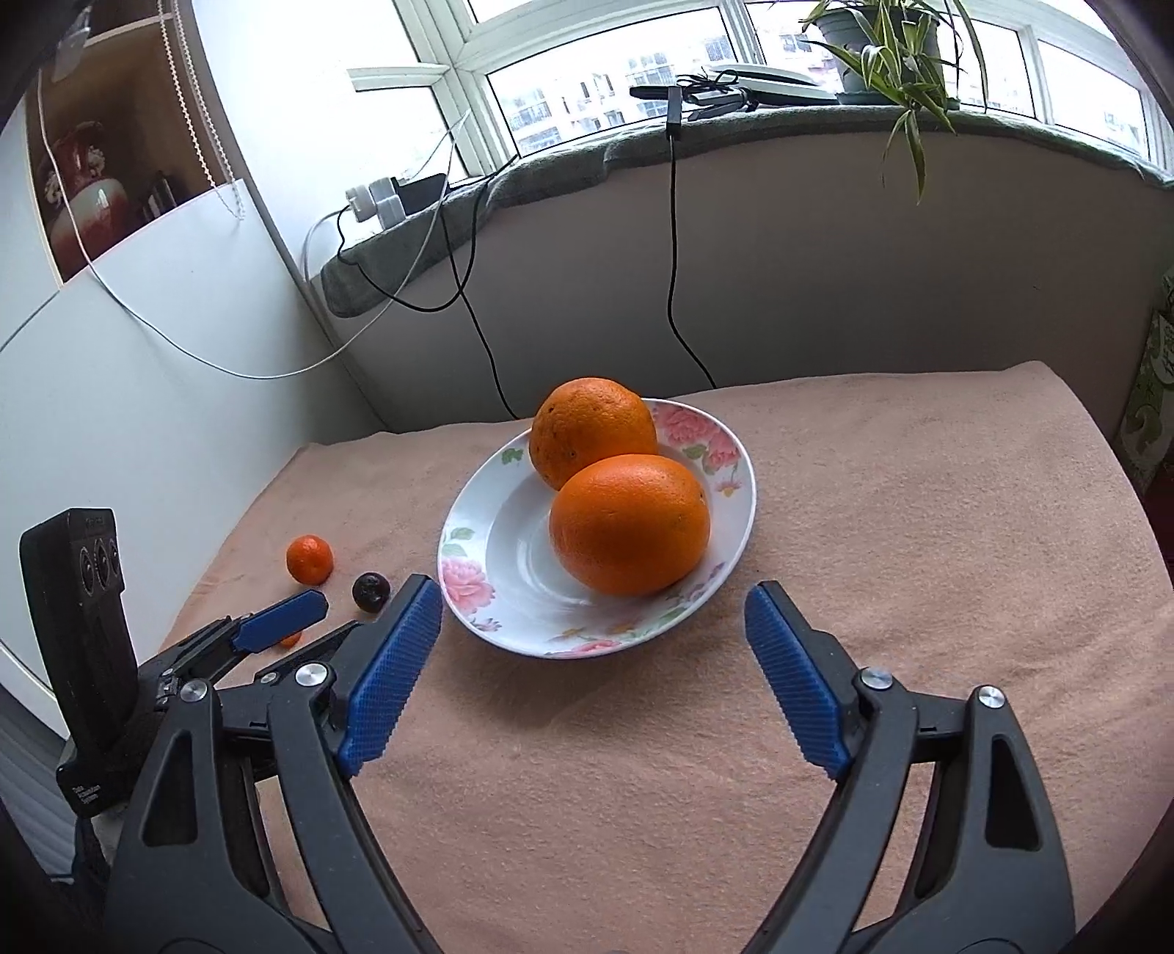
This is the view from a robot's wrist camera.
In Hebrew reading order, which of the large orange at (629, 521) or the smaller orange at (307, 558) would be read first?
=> The large orange
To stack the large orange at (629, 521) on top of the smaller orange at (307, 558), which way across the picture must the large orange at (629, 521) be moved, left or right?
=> Left
